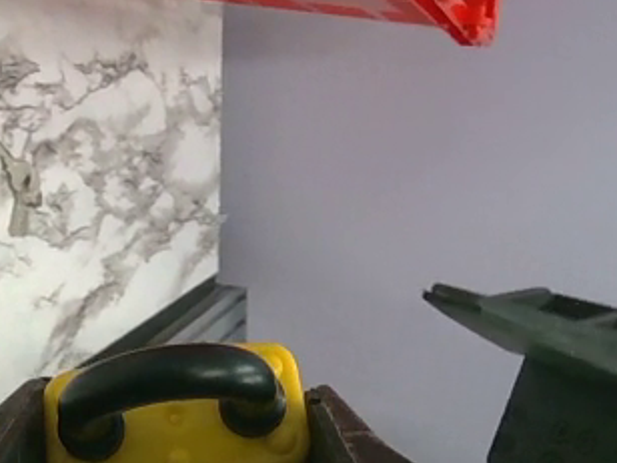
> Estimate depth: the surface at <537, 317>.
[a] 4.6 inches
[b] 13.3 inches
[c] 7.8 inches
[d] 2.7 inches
[c] 7.8 inches
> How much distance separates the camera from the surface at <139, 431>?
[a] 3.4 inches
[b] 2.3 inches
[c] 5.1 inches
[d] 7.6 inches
[c] 5.1 inches
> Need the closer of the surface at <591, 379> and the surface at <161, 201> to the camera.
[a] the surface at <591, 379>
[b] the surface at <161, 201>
[a] the surface at <591, 379>
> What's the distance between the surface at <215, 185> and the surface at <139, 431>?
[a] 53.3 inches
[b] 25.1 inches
[b] 25.1 inches
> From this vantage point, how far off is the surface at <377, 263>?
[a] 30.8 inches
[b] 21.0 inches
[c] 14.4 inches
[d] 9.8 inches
[a] 30.8 inches
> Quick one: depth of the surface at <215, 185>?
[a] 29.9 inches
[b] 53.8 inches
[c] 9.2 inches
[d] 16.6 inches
[a] 29.9 inches
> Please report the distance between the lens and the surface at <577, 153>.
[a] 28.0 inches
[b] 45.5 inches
[a] 28.0 inches
